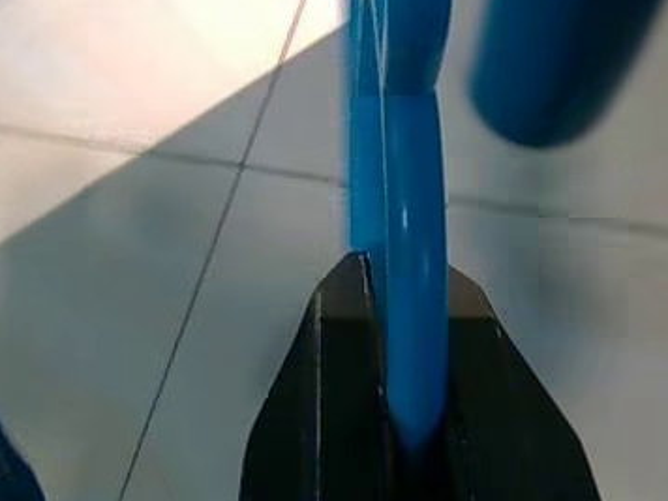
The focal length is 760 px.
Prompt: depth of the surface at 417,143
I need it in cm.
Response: about 7.3cm

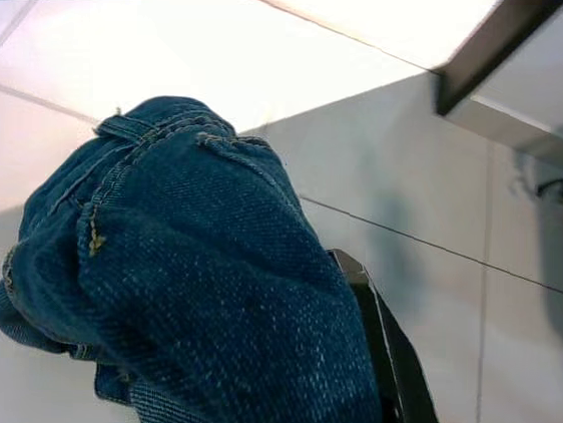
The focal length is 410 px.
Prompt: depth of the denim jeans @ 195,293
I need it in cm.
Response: about 6.4cm

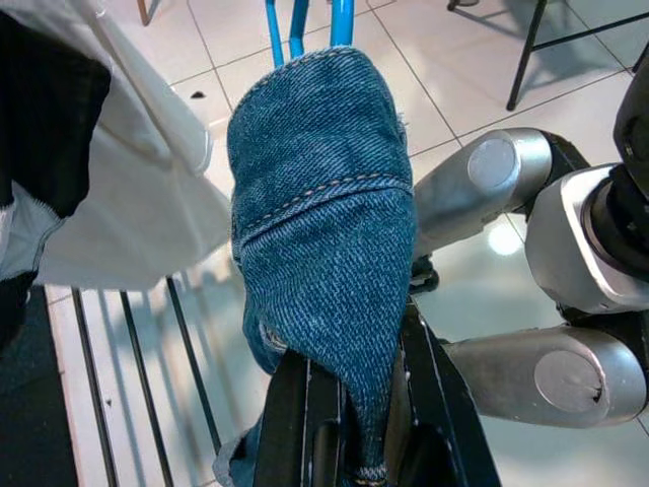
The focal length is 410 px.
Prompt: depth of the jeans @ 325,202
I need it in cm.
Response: about 8.4cm

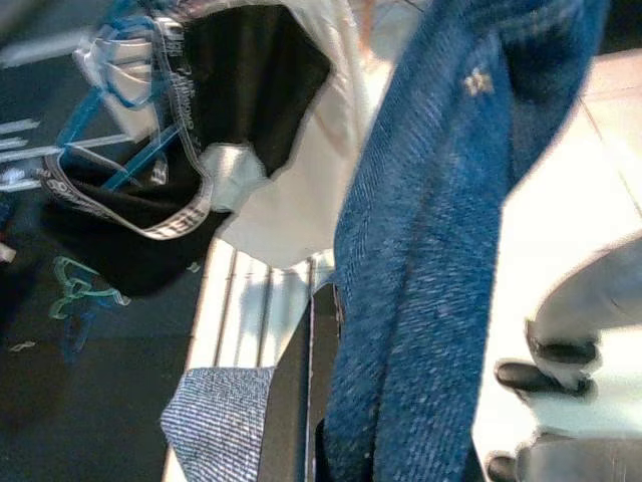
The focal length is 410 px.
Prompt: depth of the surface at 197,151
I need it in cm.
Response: about 46.3cm

